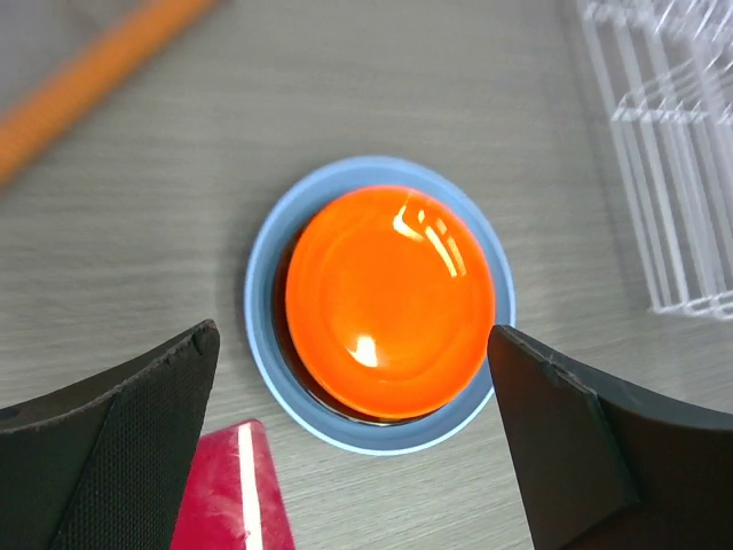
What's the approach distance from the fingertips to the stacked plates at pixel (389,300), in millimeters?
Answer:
102 mm
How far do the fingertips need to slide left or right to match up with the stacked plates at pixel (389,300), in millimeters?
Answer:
19 mm right
